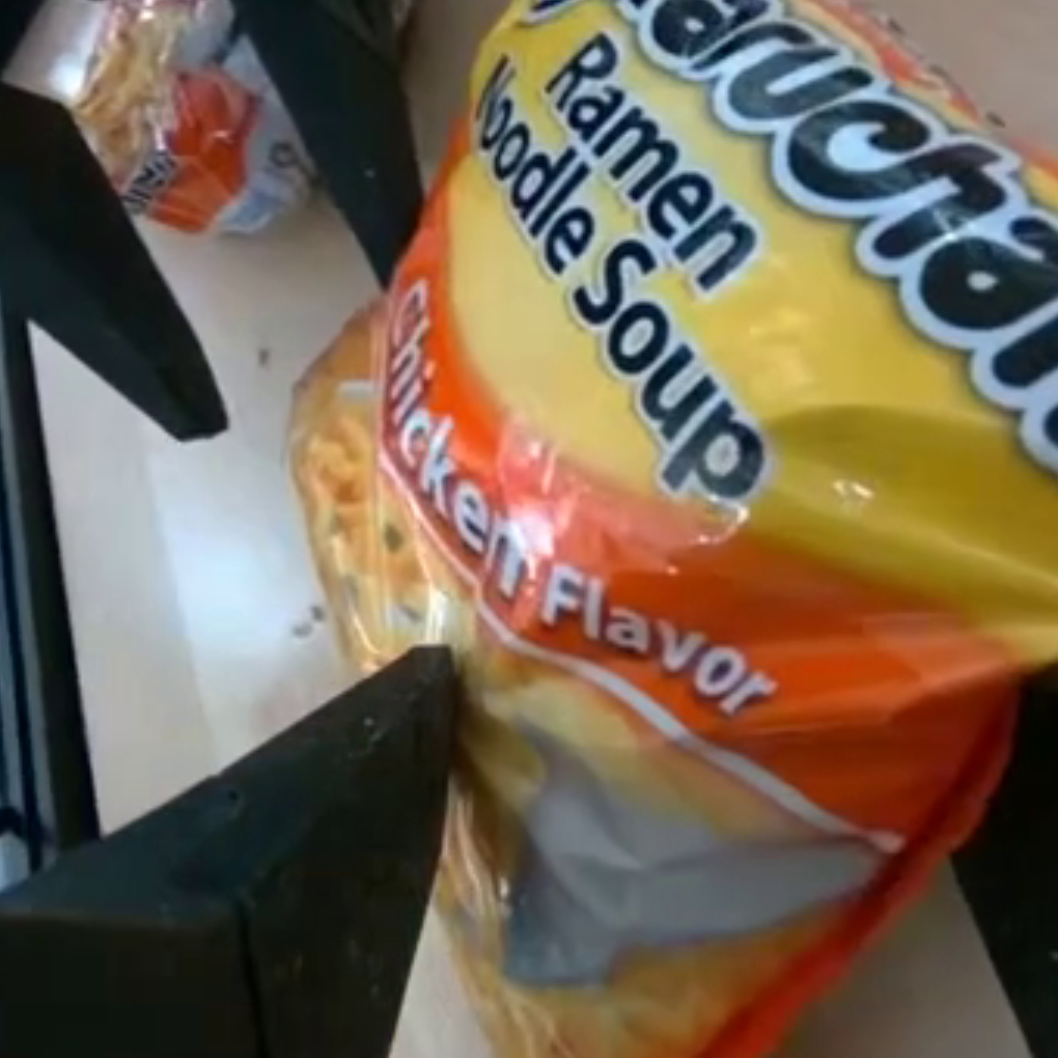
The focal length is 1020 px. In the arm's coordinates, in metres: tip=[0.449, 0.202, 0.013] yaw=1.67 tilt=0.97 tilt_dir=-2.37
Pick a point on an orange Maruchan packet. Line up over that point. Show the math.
Orange Maruchan packet: pixel (801, 437)
Going straight down, the gripper lands at: (703, 689)
Error right in the image ≈ 0.028 m
Error up in the image ≈ 0.012 m
Image right, in the arm's axes = (cos(yaw), sin(yaw)) = (cos(1.67), sin(1.67)) = (-0.099, 0.995)
Image up, in the arm's axes = (-sin(yaw), cos(yaw)) = (-0.995, -0.099)
Move = error right × image right + error up × image up = 0.028 × (-0.099, 0.995) + 0.012 × (-0.995, -0.099) = (-0.015, 0.027) m
Target = tip + move = (0.449, 0.202) + (-0.015, 0.027) = (0.434, 0.229) m
Distance to move = √((-0.015)² + 0.027²) = 0.031 m
Lined up already (within 0.02 m)? 0.031 ≥ 0.02, so no
